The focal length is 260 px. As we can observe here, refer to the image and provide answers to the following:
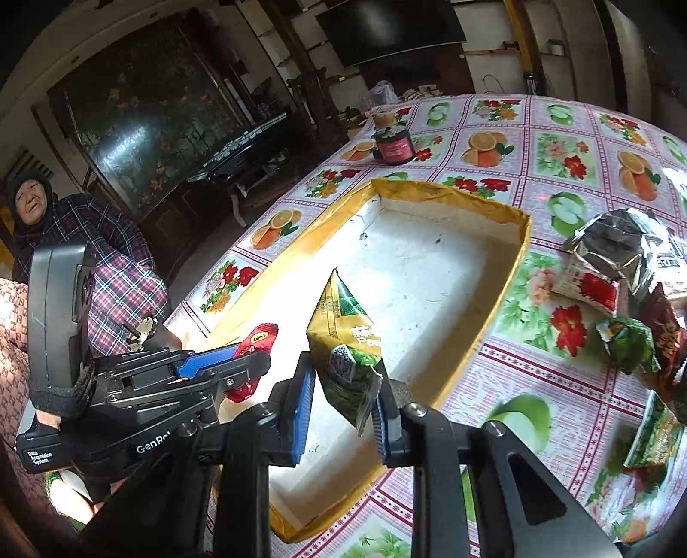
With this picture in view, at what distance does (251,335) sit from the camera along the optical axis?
18.5cm

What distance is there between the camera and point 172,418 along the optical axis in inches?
3.45

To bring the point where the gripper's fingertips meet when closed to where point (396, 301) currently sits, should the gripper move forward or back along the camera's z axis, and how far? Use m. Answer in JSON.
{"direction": "forward", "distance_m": 0.090}

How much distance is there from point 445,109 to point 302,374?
0.534 metres

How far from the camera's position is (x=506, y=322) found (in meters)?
0.166

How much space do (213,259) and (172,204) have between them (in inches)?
34.82

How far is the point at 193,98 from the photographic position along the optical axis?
2.066 m

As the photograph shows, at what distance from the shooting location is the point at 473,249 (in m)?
0.218

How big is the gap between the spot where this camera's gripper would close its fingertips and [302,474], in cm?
10.0

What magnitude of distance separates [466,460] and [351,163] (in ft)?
1.552

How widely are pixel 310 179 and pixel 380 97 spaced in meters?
1.987

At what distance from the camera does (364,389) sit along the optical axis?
9.6cm

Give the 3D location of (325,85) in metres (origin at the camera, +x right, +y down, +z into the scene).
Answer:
(-0.095, -1.312, 1.318)

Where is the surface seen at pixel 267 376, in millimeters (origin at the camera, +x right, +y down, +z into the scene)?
(-65, 77, 221)

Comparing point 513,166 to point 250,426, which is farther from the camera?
point 513,166

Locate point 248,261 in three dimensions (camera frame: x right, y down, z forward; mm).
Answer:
(-130, -41, 358)

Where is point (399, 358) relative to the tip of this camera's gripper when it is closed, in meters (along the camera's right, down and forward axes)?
(0.042, 0.013, 0.057)

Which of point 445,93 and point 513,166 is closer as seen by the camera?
point 513,166

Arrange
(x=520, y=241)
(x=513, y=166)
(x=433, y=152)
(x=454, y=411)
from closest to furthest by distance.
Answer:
(x=454, y=411) → (x=520, y=241) → (x=513, y=166) → (x=433, y=152)

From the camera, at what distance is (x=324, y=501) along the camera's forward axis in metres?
0.134

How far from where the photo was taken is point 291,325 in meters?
0.250

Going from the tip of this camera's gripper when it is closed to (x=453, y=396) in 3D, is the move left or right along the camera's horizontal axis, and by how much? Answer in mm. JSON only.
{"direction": "right", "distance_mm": 73}

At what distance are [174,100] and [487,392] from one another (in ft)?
11.149

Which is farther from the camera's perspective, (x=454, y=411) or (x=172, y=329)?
(x=172, y=329)

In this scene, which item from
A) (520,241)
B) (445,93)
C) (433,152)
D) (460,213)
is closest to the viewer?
(520,241)

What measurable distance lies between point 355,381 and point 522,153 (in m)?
0.373

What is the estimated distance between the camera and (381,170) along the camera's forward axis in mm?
389
